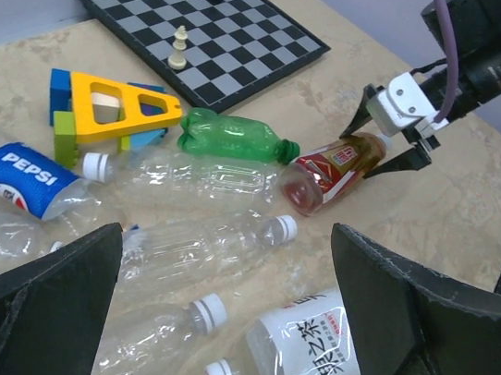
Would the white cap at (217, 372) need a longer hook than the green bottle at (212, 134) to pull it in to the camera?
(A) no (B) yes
(A) no
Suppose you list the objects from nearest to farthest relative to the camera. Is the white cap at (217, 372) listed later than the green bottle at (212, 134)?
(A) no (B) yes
(A) no
